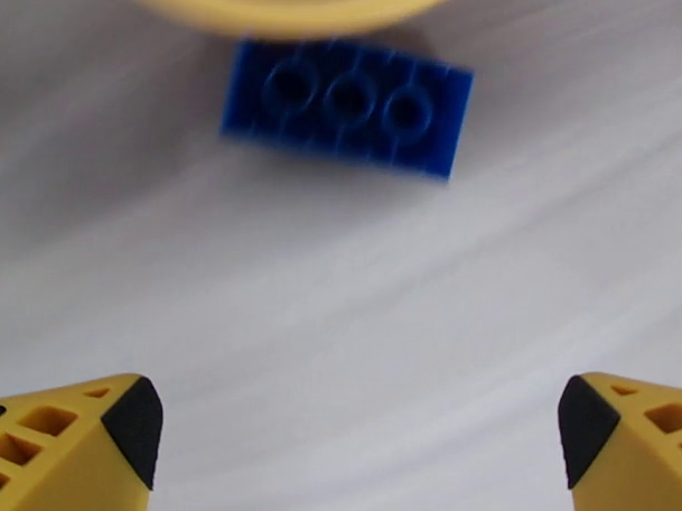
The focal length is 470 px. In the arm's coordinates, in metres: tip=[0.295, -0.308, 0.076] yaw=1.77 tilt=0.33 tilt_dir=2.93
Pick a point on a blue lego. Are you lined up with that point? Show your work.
Blue lego: pixel (341, 100)
Spot straight below the gripper: (322, 303)
Gap right in the picture: about 0.002 m
Gap up in the picture: about 0.066 m
Picture right, in the arm's axes = (cos(yaw), sin(yaw)) = (cos(1.77), sin(1.77)) = (-0.198, 0.980)
Picture up, in the arm's axes = (-sin(yaw), cos(yaw)) = (-0.980, -0.198)
Move = gap right * picture right + gap up * picture up = 0.002 * (-0.198, 0.980) + 0.066 * (-0.980, -0.198) = (-0.065, -0.011) m
Goal = tip + move = (0.295, -0.308) + (-0.065, -0.011) = (0.230, -0.319) m
Distance to move = sqrt((-0.065)^2 + (-0.011)^2) = 0.066 m
Lined up (within 0.02 m)? 0.066 >= 0.02, so no
